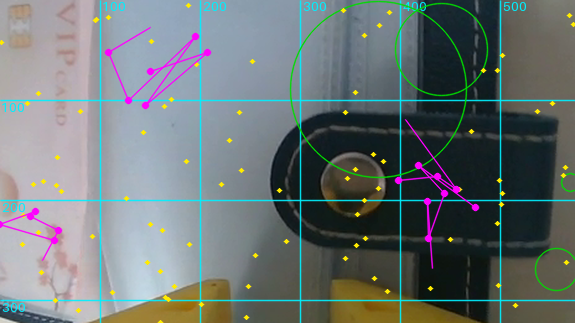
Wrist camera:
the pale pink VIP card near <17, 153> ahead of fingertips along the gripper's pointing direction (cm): 6
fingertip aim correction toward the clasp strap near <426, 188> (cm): 2 to the right, 3 up
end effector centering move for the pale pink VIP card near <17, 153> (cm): 8 to the left, 0 up
